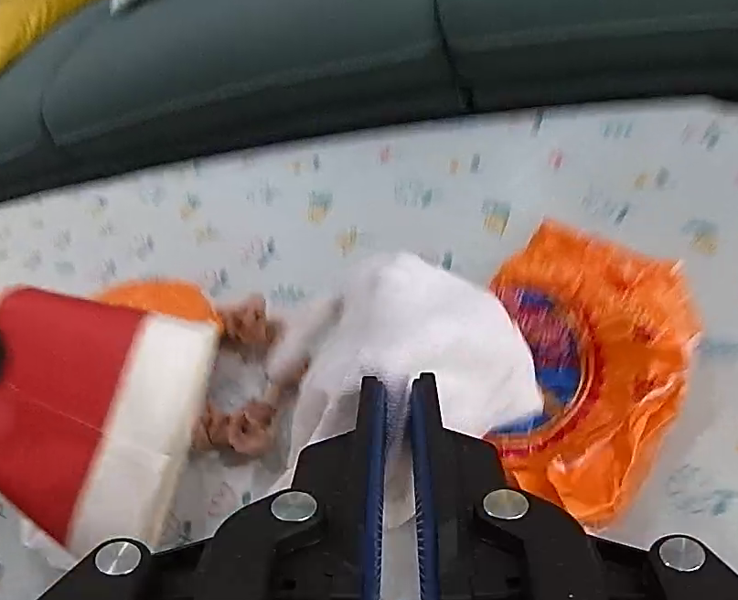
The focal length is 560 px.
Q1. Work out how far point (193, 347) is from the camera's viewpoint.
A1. 15.7 cm

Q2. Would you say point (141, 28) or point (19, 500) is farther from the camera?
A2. point (141, 28)

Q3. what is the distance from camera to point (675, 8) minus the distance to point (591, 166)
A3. 25.4 cm

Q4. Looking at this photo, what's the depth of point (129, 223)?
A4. 36.6 cm

